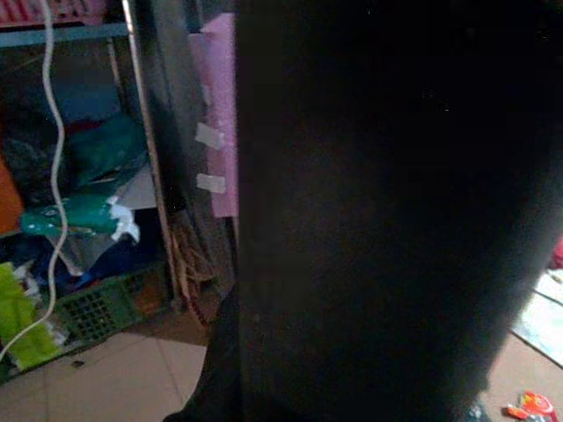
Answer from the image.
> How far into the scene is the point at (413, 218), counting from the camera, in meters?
Approx. 0.047 m.
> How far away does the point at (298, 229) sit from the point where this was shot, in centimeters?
Approx. 5.1 cm.
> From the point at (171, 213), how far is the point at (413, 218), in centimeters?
Approx. 90.5 cm.
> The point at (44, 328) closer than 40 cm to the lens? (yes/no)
No.
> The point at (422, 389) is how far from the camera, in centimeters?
Approx. 5.7 cm.
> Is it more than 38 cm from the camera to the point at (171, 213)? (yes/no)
Yes.
